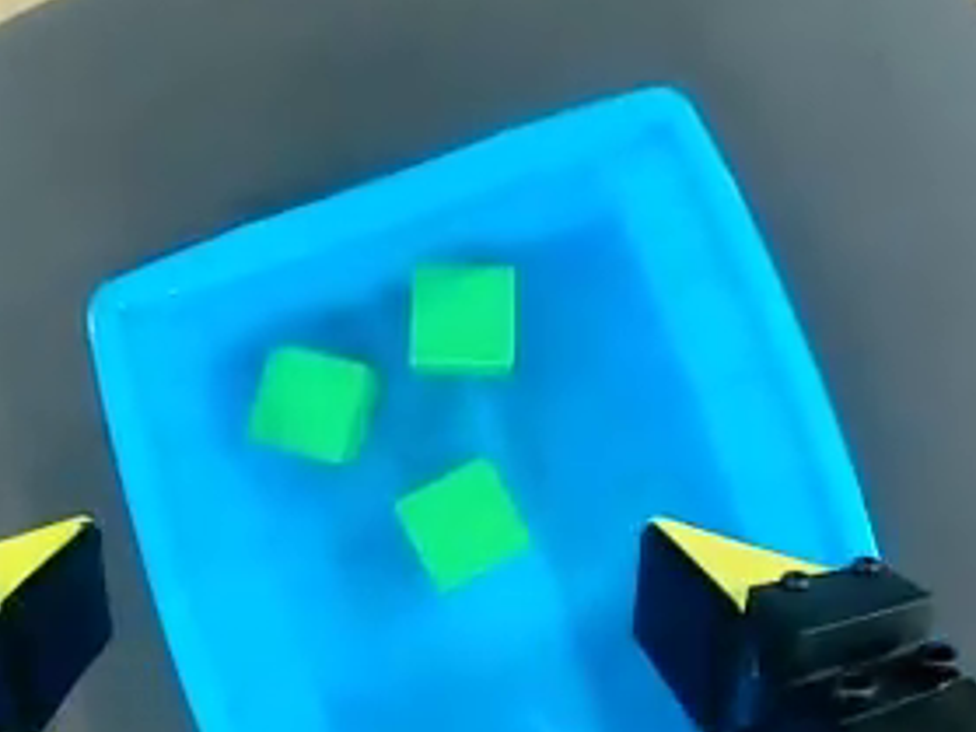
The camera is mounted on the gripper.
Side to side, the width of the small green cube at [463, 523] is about 30 mm.
